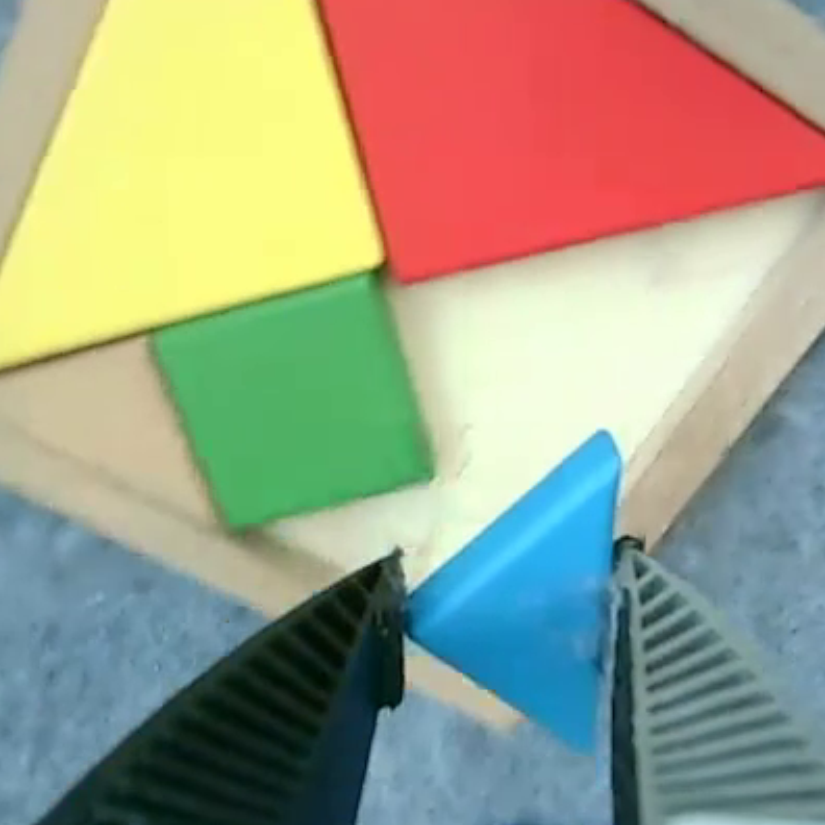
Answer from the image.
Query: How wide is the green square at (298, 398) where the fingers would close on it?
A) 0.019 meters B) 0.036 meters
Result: B) 0.036 meters
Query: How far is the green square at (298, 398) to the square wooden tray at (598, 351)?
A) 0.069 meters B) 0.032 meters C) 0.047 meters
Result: C) 0.047 meters
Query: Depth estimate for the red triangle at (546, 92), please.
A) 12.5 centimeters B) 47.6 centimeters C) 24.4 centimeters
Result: A) 12.5 centimeters
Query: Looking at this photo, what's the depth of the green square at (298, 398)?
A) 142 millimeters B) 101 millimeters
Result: A) 142 millimeters
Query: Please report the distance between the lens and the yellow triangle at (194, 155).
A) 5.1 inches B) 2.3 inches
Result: A) 5.1 inches
